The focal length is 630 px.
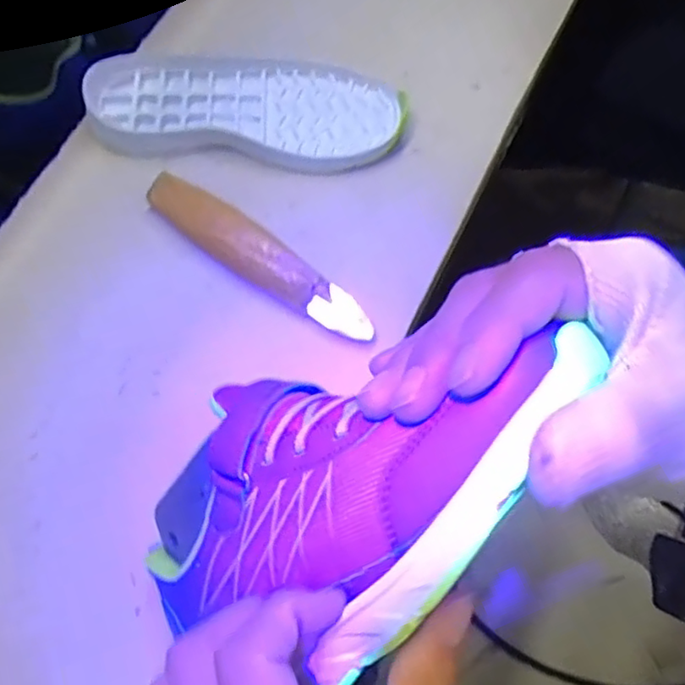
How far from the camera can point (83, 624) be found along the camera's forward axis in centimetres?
32.4

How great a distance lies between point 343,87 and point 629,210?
968 mm

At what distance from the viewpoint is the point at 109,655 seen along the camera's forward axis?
32.1 centimetres

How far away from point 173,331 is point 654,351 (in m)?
0.274

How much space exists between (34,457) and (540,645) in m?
0.335

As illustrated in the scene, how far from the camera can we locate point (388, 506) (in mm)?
203

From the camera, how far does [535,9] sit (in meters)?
0.471

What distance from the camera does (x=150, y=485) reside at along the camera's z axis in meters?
0.352

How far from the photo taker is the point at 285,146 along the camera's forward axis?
1.365 ft

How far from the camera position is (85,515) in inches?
13.58

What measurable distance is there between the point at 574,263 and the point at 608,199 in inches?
45.41

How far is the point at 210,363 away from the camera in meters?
0.376

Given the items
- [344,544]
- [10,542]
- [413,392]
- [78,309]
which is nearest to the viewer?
[413,392]

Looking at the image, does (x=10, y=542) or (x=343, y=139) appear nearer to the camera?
(x=10, y=542)

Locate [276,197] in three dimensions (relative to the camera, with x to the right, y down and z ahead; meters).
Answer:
(-0.043, -0.095, 0.410)

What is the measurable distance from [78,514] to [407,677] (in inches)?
8.45

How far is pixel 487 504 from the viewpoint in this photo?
0.598 feet

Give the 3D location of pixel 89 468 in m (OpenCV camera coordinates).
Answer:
(-0.143, 0.071, 0.354)

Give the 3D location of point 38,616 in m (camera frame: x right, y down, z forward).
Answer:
(-0.158, 0.142, 0.325)

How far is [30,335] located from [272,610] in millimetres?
255

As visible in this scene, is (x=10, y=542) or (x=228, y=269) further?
(x=228, y=269)

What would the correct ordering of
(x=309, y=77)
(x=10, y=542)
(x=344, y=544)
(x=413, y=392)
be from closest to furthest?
(x=413, y=392), (x=344, y=544), (x=10, y=542), (x=309, y=77)

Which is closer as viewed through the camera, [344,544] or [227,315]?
[344,544]
